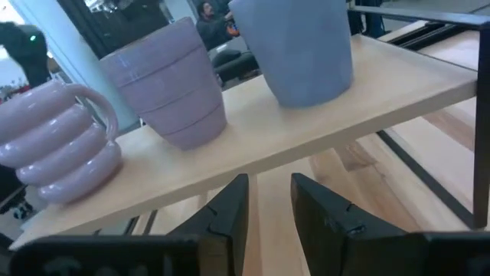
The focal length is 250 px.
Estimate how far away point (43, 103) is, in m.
0.22
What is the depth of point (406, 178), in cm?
28.9
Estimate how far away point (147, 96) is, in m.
0.20
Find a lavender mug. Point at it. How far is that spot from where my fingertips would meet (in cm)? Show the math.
Where the fingertips would meet: at (269, 182), depth ≈ 10.9 cm
Lavender mug: at (62, 153), depth ≈ 23.2 cm
Ahead = object depth − fingertip depth = 23.2 − 10.9 = 12.3 cm
Right of the fingertips ≈ -18.3 cm
Down from the fingertips ≈ -0.6 cm
Total distance = √(ahead² + right² + down²) = √(12.3² + (-18.3)² + (-0.6)²) = 22.1 cm
